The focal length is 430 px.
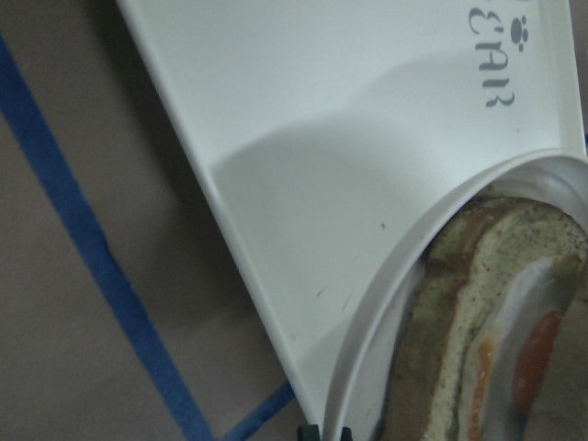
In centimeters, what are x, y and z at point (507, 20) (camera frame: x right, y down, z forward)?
(12.5, -11.9, 25.0)

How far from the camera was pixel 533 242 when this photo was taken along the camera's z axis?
15.3cm

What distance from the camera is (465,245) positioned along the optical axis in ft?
0.48

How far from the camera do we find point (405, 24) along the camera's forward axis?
0.674ft

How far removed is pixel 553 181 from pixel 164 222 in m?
0.16

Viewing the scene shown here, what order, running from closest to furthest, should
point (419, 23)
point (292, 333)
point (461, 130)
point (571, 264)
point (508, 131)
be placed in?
1. point (571, 264)
2. point (292, 333)
3. point (419, 23)
4. point (461, 130)
5. point (508, 131)

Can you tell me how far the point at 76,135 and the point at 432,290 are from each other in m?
0.13

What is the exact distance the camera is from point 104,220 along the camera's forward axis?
0.14 meters

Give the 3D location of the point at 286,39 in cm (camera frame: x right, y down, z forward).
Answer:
(-0.3, -7.4, 17.2)

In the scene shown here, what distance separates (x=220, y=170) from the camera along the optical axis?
0.16 meters

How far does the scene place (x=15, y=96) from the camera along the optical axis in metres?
0.13

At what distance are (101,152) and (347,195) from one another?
104mm

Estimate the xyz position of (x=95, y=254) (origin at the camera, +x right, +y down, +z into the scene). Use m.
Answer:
(-0.067, 0.011, 0.143)

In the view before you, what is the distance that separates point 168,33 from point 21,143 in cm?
6.0

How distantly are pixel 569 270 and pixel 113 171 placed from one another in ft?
0.55

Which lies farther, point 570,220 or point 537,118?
point 537,118

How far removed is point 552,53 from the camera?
28.0cm

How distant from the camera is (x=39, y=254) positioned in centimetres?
13.4

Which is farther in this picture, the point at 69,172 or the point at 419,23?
the point at 419,23

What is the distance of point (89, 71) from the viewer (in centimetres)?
13.6

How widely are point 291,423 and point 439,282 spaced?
0.327 ft

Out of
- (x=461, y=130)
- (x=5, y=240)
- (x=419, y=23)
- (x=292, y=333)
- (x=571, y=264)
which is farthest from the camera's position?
(x=461, y=130)

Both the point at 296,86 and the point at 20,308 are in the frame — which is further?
the point at 296,86
